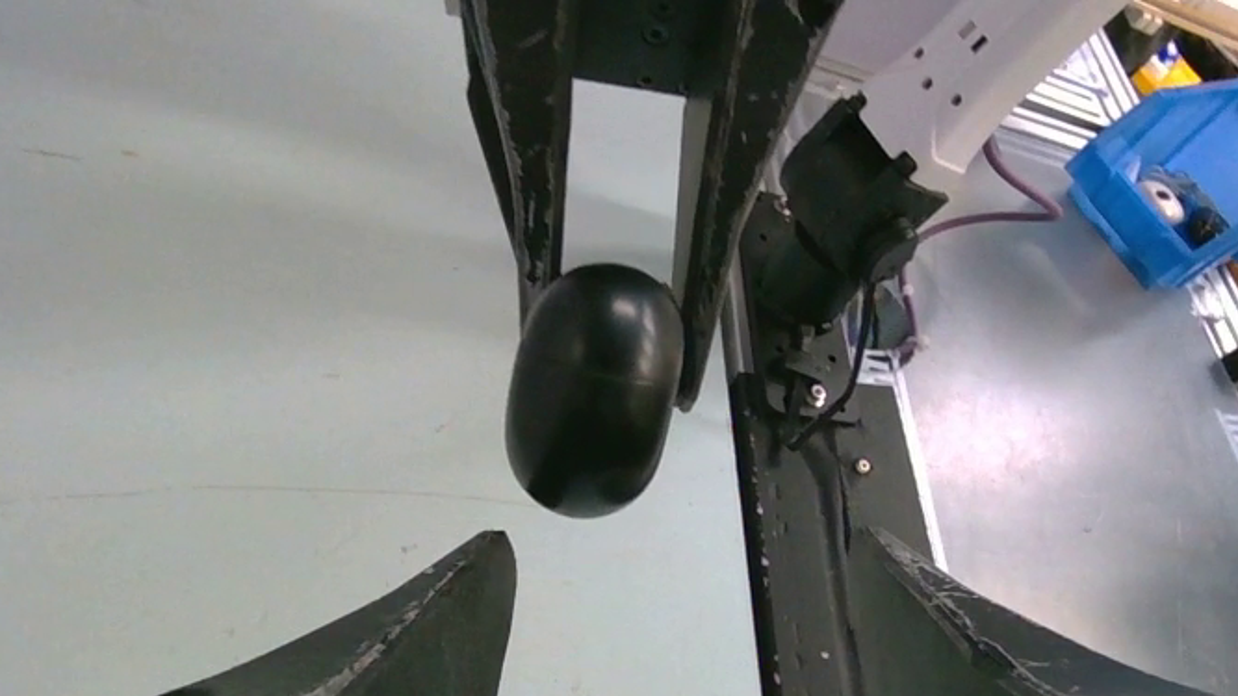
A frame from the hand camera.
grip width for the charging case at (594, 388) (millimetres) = 24
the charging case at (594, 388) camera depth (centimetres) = 11
